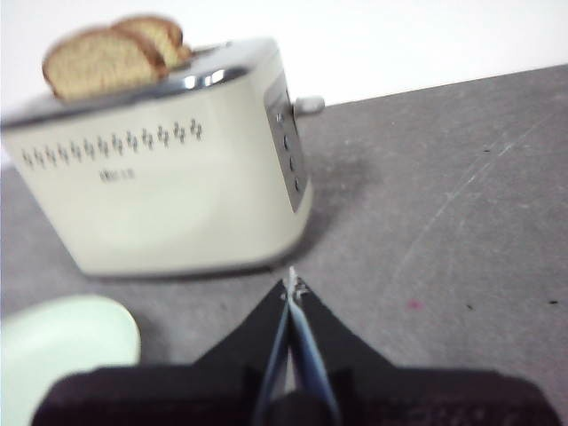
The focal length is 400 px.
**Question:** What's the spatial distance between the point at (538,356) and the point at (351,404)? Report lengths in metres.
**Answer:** About 0.235 meters.

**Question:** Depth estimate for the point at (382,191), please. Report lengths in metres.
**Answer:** About 0.450 meters.

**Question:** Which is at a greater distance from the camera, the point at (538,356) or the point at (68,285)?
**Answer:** The point at (68,285).

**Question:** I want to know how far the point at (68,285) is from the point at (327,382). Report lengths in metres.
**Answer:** About 0.438 meters.

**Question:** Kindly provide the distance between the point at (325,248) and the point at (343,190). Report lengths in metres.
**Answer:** About 0.112 meters.

